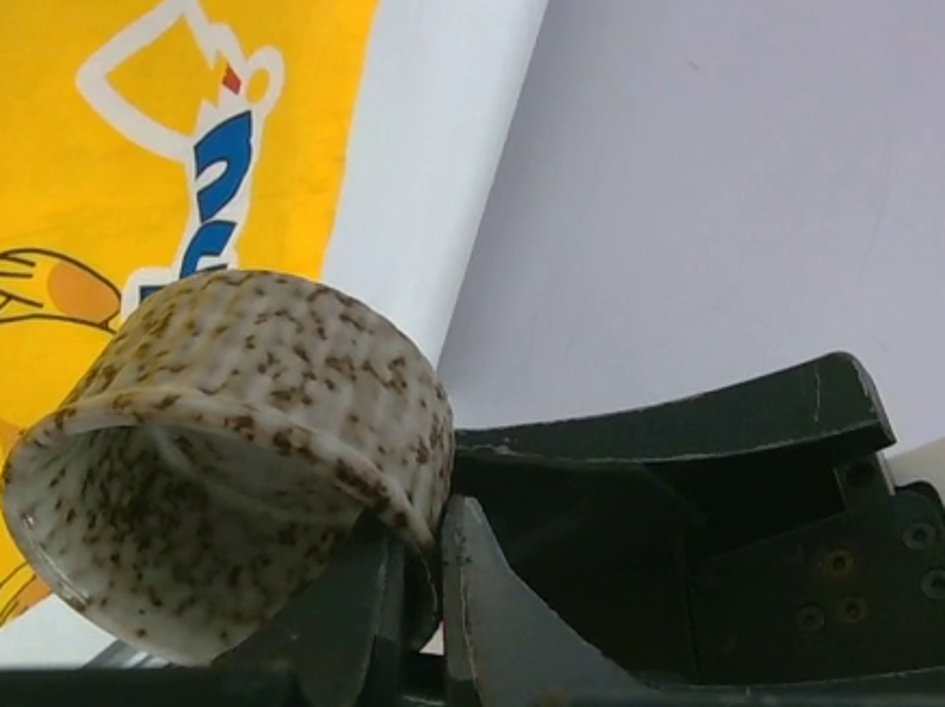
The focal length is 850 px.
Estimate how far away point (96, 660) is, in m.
0.459
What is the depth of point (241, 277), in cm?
13.5
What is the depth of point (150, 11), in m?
0.307
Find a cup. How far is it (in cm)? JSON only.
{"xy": [258, 411], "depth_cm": 11.3}
